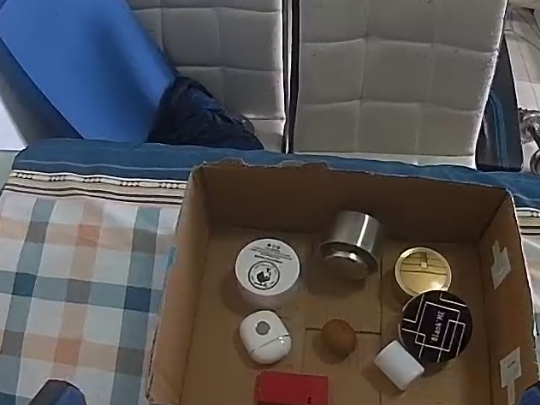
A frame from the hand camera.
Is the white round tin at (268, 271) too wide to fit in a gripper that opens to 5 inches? No
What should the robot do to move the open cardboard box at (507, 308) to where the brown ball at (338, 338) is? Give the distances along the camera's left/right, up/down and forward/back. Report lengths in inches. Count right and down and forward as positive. -6.8, +1.2, +0.9
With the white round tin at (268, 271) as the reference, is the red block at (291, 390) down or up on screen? down
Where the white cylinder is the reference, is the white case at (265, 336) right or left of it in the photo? left
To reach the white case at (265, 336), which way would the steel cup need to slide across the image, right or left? left
